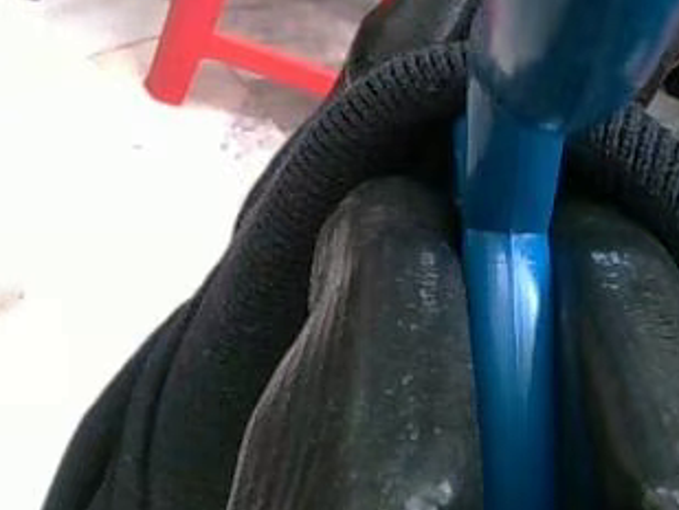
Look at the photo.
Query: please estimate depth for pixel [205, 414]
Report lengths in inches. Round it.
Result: 5 inches from the camera.
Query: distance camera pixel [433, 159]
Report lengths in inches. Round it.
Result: Maybe 4 inches.
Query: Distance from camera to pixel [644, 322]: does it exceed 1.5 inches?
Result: yes
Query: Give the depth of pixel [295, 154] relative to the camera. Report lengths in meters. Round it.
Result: Somewhere near 0.10 meters.
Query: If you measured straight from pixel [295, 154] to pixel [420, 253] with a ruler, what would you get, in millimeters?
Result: Straight line: 28 millimeters.
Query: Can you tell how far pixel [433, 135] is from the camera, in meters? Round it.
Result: 0.09 meters from the camera.
